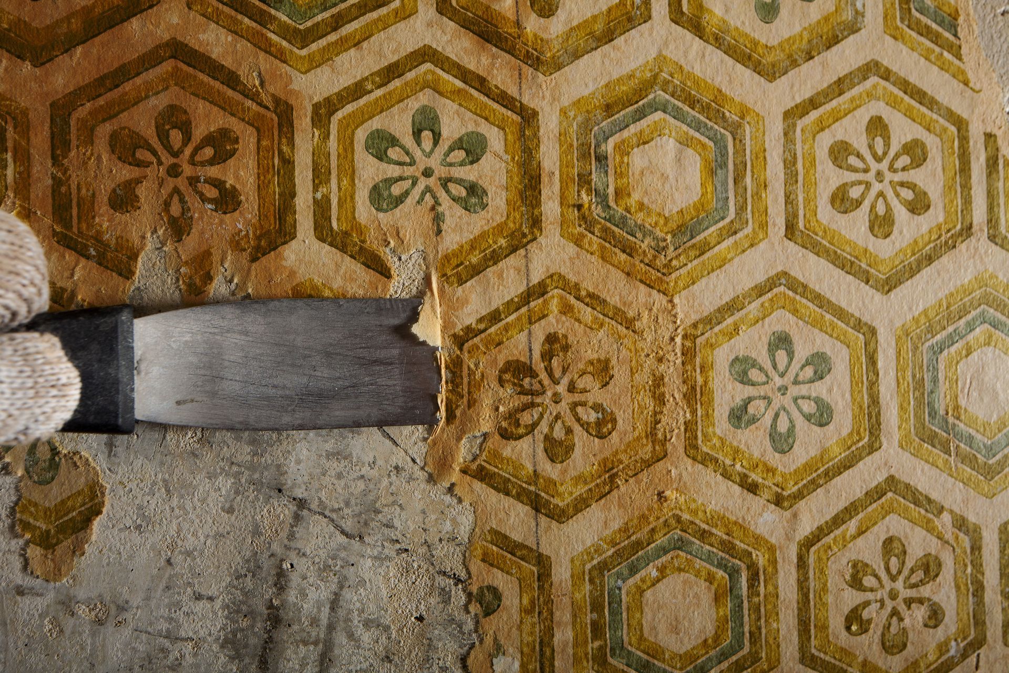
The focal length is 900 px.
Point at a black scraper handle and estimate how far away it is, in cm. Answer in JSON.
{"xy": [97, 364], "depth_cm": 22.3}
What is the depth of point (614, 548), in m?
0.25
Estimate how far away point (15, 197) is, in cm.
24.6
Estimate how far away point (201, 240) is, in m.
0.25
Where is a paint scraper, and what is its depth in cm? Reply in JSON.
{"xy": [251, 365], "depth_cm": 23.9}
